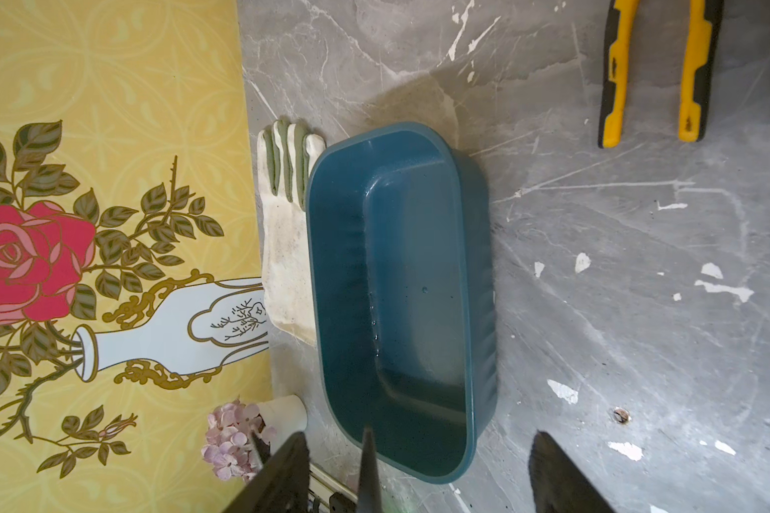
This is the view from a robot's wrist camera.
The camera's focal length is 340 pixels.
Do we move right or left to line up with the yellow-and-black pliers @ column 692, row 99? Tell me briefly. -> right
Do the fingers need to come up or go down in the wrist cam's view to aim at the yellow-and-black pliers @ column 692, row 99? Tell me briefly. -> In the picture, up.
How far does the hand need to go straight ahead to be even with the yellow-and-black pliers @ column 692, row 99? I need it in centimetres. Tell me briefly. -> Still 12.6 centimeters.
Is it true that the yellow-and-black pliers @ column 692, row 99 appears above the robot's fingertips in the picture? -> Yes.
